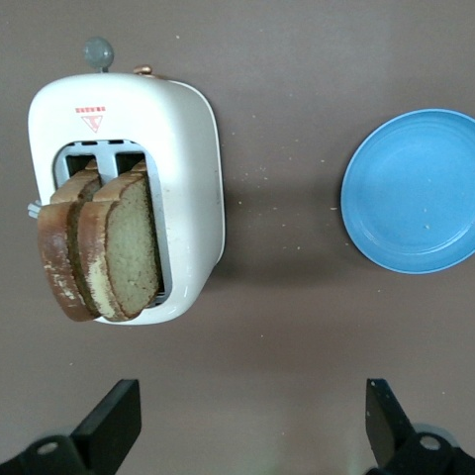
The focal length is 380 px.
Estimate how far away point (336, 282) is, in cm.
51.7
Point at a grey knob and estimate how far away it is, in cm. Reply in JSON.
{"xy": [98, 49], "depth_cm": 29.8}
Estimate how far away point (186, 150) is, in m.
0.32
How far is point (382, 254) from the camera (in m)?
0.48
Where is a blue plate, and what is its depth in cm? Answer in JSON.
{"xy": [427, 180], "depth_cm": 46.6}
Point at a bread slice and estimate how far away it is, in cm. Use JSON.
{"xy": [115, 232], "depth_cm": 27.2}
